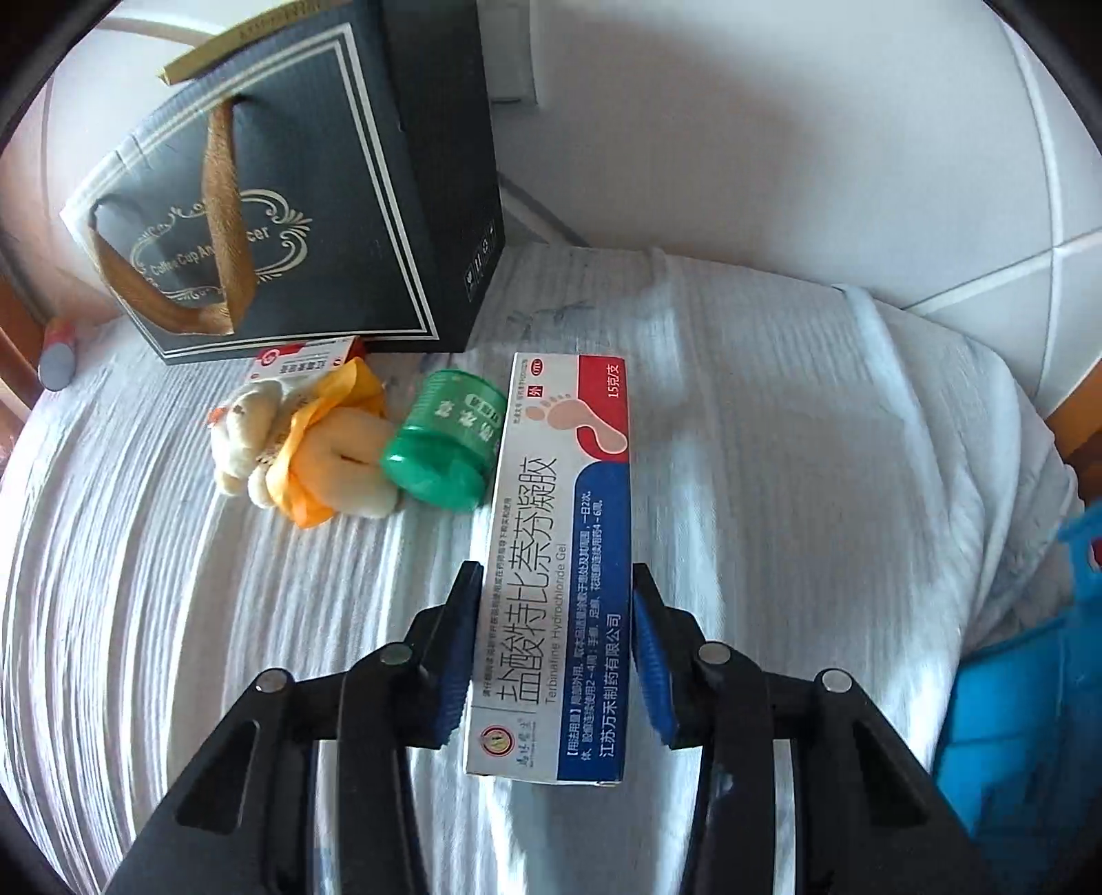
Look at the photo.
farther one between the box at (552, 644) and the green jar: The green jar.
gripper opening for the box at (552, 644): 38 mm.
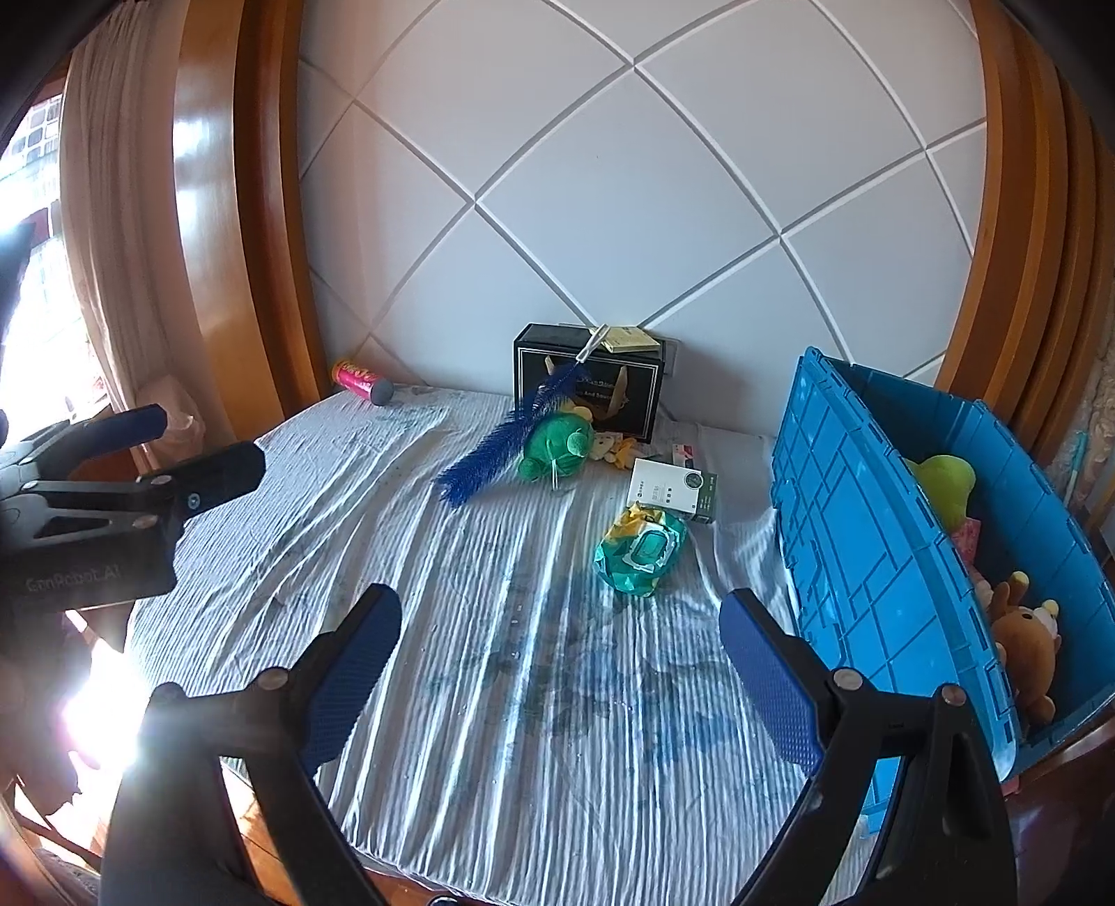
farther one between the green plush toy at (559, 444) and the blue crate: The green plush toy.
gripper opening for the green plush toy at (559, 444): 101 mm.
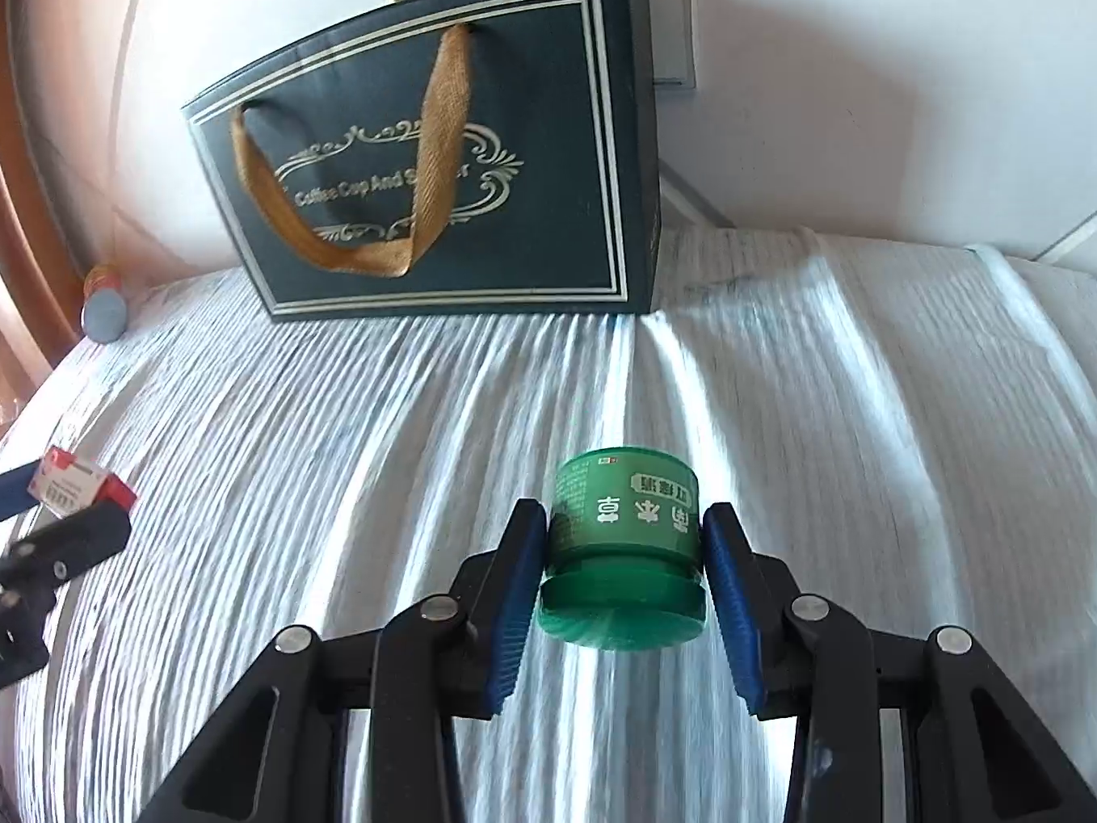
farther one between the black gift box and the green jar: The black gift box.
gripper opening for the green jar: 36 mm.
